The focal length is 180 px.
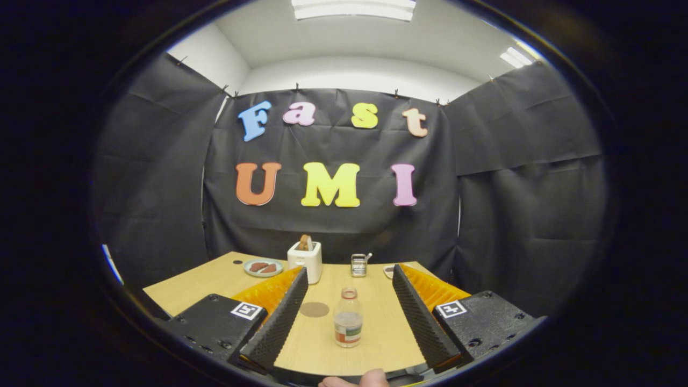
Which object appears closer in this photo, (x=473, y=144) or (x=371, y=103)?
(x=473, y=144)

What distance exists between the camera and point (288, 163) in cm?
106.3

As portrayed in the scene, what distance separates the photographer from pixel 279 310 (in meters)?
0.075

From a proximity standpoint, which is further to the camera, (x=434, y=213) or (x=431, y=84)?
(x=431, y=84)

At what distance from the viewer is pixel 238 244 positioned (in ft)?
3.175

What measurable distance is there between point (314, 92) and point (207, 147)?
99.2cm

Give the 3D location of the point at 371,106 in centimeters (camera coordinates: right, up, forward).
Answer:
(16.8, 82.3, 116.5)

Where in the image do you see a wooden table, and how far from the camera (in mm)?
(215,279), 521 mm

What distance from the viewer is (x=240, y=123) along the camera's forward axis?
109.2 centimetres

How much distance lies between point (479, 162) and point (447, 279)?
0.932 metres

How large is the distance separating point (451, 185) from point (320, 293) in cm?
106.8

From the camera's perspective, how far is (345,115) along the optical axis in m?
1.137

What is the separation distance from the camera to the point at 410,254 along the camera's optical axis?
98.4 centimetres

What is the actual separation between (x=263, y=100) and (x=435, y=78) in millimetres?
1890

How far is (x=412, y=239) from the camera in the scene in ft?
3.273

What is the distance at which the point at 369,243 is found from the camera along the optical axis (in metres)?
0.982

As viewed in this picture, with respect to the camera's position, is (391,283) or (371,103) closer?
(391,283)

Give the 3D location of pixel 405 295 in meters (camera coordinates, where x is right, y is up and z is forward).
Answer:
(0.041, -0.080, 0.107)
